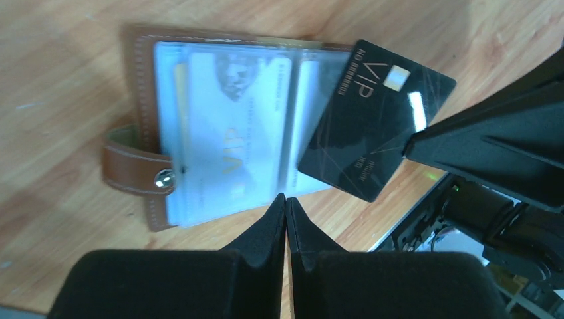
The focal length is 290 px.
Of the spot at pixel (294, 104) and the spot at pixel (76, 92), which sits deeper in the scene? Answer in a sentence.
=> It would be the spot at pixel (294, 104).
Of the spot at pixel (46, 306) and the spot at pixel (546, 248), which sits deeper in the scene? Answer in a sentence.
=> It would be the spot at pixel (546, 248).
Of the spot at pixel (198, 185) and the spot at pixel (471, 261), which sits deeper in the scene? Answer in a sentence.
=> It would be the spot at pixel (198, 185).
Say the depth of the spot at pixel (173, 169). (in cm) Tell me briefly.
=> Maybe 13.6 centimetres.
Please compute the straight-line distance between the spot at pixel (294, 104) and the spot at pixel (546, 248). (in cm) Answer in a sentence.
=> The distance is about 28.3 centimetres.
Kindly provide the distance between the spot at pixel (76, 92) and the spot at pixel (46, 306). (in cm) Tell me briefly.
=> 11.4 centimetres or so.
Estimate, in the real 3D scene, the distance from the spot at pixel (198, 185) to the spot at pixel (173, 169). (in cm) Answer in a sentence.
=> They're about 1.8 centimetres apart.
